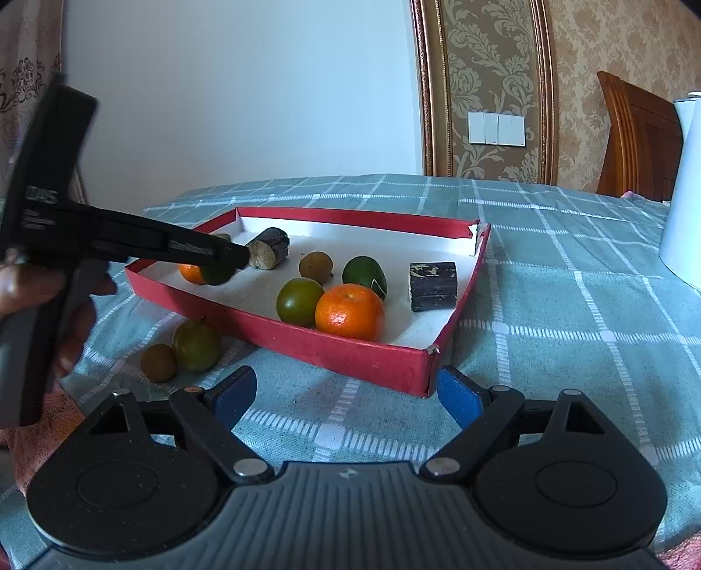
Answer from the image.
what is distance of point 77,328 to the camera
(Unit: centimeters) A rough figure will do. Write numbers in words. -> fourteen centimetres
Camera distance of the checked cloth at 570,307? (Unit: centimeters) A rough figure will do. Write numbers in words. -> twenty-two centimetres
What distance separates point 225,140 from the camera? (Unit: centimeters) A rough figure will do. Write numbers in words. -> eighty-seven centimetres
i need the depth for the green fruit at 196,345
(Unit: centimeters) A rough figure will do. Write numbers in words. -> nineteen centimetres
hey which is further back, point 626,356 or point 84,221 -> point 626,356
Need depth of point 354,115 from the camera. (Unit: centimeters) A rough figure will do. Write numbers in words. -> eighty-four centimetres
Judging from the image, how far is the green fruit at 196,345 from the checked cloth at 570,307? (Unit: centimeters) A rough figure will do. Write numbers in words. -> twenty-eight centimetres
